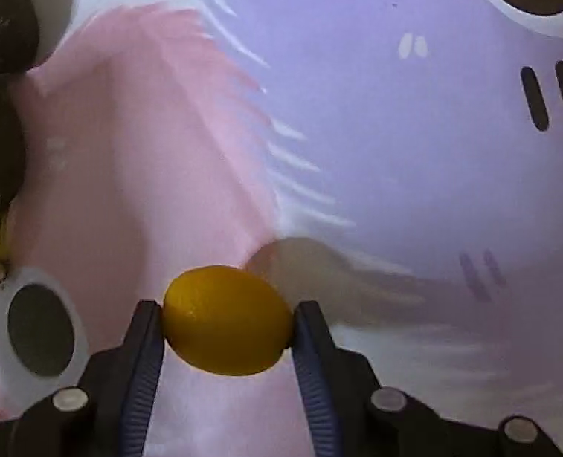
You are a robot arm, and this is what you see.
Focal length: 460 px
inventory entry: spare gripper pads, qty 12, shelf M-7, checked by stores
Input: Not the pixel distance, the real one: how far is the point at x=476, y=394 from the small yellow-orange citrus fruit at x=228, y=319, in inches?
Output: Estimated: 3.4 inches.
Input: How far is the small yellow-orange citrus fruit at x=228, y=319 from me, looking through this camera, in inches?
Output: Roughly 4.5 inches.
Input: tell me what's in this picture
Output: a dark two-fingered gripper is holding a smooth yellow-orange fruit-like object over a surface printed in pink and purple.
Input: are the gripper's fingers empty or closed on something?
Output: they're closed on something, holding it between the two tips.
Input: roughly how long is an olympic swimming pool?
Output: 50 metres
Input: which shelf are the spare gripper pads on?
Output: shelf M-7
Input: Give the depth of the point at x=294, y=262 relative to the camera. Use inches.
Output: Around 5.9 inches.
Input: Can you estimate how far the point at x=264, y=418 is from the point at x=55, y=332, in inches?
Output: Around 3.7 inches, point to point.
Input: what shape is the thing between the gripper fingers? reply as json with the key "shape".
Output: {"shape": "oval"}
